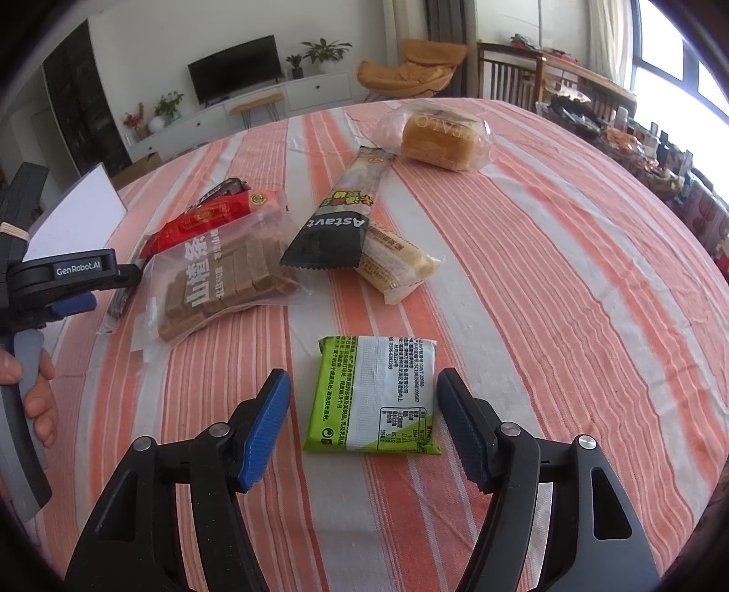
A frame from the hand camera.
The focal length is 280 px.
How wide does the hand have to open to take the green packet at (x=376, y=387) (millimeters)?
~49 millimetres

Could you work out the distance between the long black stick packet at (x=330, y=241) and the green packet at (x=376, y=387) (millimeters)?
~81 millimetres

